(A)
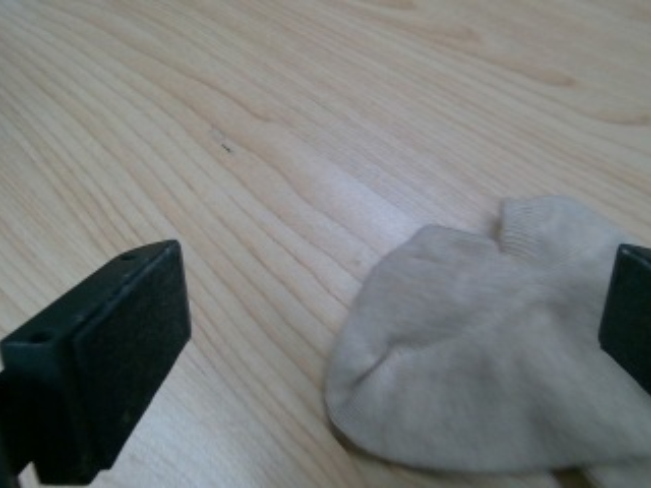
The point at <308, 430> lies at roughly 13.1cm from the camera.
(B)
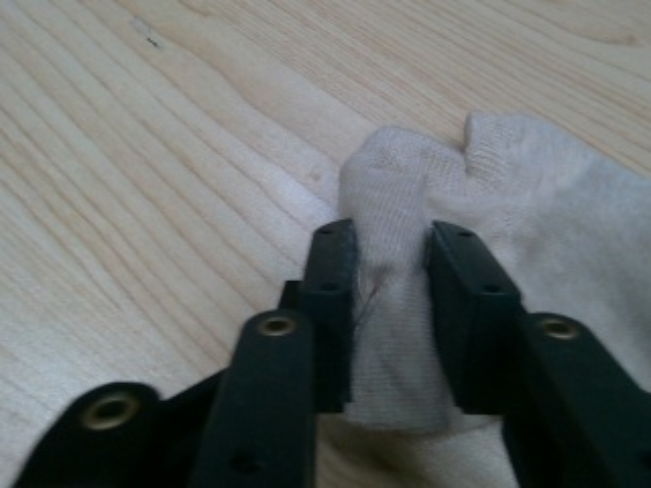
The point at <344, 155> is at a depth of 12.7cm.
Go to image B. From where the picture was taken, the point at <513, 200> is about 10.7cm away.
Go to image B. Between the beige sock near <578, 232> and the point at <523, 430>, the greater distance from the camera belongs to the beige sock near <578, 232>.
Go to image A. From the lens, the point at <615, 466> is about 10.7cm away.
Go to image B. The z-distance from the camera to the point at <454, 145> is 11.9cm.
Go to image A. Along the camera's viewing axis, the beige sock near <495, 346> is 12.6cm out.
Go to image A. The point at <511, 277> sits 13.9cm from the camera.
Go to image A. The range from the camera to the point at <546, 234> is 14.6cm.
